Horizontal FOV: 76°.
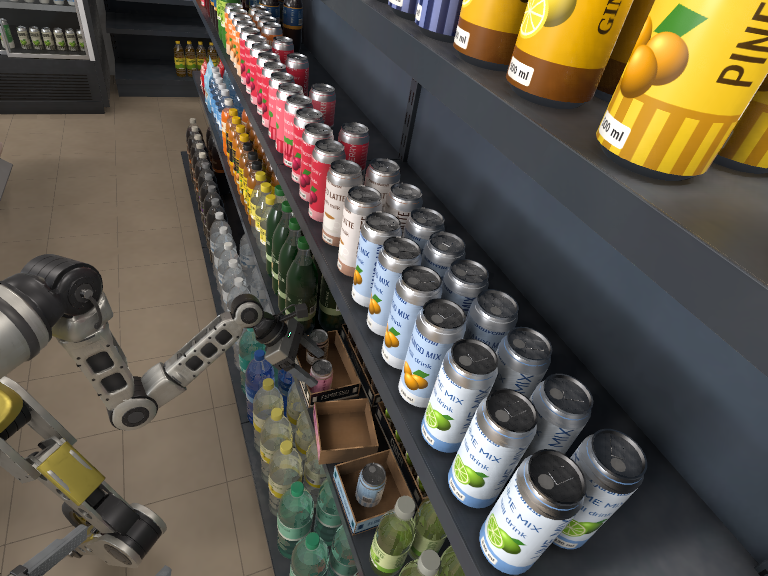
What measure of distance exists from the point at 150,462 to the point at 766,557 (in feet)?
5.341

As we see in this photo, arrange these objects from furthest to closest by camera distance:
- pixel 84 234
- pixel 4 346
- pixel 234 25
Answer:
pixel 84 234 → pixel 234 25 → pixel 4 346

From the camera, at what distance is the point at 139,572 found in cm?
136.9

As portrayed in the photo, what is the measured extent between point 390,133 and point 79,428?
143.0 cm

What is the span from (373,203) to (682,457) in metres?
0.524

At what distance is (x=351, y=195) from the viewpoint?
28.81 inches

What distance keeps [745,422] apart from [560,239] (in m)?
0.331

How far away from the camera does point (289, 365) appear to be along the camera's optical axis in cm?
104.4

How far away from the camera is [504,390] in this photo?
483mm

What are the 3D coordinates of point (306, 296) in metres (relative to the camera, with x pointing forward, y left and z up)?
(1.203, 0.191, -0.021)

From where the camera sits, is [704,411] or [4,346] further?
[4,346]

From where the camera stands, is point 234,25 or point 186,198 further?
point 186,198

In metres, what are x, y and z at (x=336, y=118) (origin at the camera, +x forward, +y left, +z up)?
(1.310, 0.127, 0.454)

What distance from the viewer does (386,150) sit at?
1205 mm

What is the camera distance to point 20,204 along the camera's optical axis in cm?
254.5

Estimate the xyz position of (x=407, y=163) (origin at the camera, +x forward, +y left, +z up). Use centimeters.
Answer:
(116.7, -5.6, 29.7)

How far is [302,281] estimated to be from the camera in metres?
1.173

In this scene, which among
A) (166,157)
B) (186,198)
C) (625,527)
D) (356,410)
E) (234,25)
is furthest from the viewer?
(166,157)

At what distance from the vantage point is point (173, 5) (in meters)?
3.869

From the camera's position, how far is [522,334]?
21.79 inches

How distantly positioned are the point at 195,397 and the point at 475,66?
5.641 feet

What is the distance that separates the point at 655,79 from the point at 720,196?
0.263 ft

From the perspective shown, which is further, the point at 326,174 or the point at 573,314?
the point at 326,174
